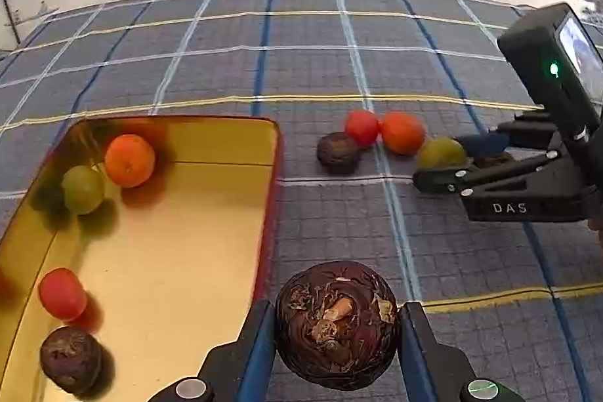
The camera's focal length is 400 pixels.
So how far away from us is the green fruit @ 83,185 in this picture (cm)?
The camera sees the green fruit @ 83,185 at a depth of 25.1 centimeters.
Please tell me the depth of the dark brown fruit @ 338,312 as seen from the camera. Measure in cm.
The z-distance from the camera to the dark brown fruit @ 338,312 is 10.3 centimeters.
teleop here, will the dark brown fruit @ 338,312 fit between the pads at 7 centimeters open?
yes
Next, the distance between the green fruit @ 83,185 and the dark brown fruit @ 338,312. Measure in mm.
The 3D distance between the green fruit @ 83,185 and the dark brown fruit @ 338,312 comes to 239 millimeters.
